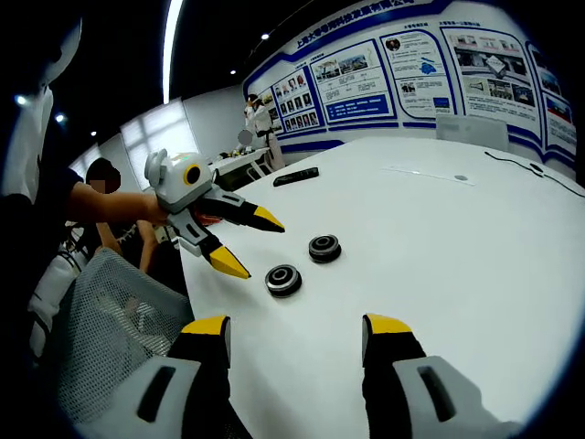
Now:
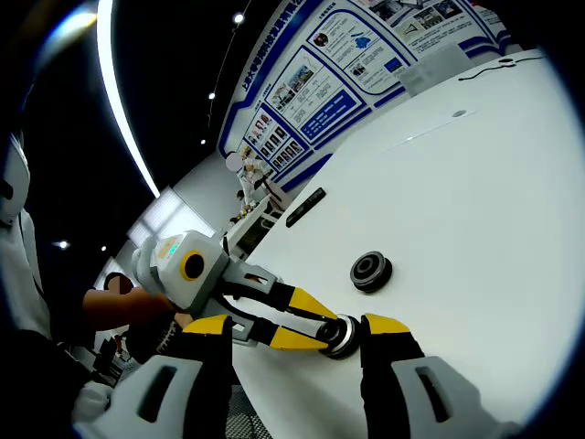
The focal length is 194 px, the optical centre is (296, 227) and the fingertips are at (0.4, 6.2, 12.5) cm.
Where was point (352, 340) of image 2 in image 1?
[291, 286]
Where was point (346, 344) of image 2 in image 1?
[286, 287]
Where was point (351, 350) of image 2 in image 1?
[287, 293]
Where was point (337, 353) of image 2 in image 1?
[276, 290]
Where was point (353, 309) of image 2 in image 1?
[300, 267]
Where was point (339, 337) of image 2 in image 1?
[283, 280]
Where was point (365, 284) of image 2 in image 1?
[316, 254]
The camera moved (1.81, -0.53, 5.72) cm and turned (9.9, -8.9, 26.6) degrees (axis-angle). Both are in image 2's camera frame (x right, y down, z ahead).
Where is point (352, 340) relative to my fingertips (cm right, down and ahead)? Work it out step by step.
Same point in image 1: (291, 286)
Lens distortion: too large to triangulate
Depth by eye ≈ 13.5 cm
Right of the camera ≈ 4.6 cm
Down from the camera ≈ 9.3 cm
From the fingertips = (right, down, depth) − fingertips = (4.6, 9.3, 13.5) − (0.4, 6.2, 12.5) = (4.2, 3.1, 1.0) cm
Between the fingers? no
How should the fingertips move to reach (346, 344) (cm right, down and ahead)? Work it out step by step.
Same point in image 1: (286, 287)
Lens distortion: too large to triangulate
Depth by eye ≈ 13.4 cm
Right of the camera ≈ 4.1 cm
Down from the camera ≈ 9.6 cm
From the fingertips = (right, down, depth) − fingertips = (4.1, 9.6, 13.4) − (0.4, 6.2, 12.5) = (3.7, 3.4, 0.9) cm
Between the fingers? no
